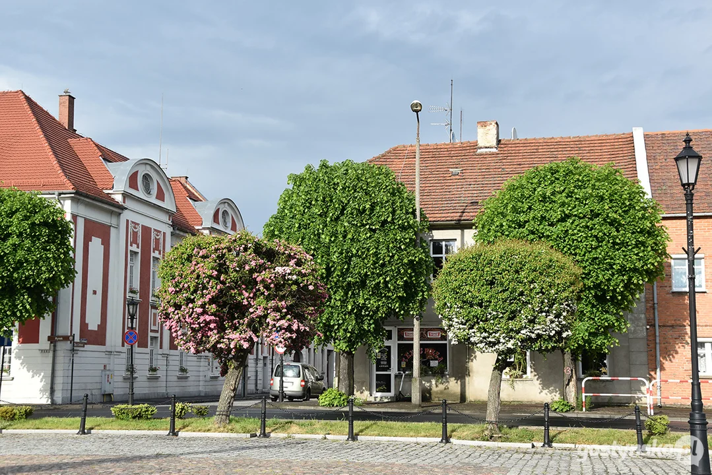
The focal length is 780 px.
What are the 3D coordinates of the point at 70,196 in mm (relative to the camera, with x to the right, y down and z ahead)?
(-11885, -1720, 32344)

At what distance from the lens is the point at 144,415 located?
1950 cm

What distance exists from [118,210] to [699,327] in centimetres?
2499

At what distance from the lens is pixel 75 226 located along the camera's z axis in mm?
32625

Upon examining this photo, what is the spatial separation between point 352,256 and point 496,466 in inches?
571

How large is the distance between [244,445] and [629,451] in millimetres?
7705

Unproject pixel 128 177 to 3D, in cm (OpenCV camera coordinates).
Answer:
(-1063, -279, 3622)

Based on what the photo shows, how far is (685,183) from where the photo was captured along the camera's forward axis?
12266 millimetres

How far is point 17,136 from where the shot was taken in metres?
35.2

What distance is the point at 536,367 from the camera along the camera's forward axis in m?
29.0

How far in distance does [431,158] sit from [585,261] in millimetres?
11646

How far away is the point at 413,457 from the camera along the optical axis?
45.8 ft

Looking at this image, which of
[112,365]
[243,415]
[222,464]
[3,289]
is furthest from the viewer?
[112,365]

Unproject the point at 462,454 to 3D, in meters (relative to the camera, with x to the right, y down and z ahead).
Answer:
(2.01, 4.07, 14.58)

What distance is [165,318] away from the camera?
719 inches

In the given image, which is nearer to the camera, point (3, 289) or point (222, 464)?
point (222, 464)

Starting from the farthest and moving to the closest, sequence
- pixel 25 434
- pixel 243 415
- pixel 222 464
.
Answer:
pixel 243 415, pixel 25 434, pixel 222 464

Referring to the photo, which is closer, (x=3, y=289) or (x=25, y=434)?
(x=25, y=434)

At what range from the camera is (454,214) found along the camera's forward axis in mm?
30797

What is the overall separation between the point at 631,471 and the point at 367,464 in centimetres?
431

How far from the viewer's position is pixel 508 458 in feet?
46.5

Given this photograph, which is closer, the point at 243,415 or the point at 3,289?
the point at 243,415

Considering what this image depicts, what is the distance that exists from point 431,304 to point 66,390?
15.0 metres
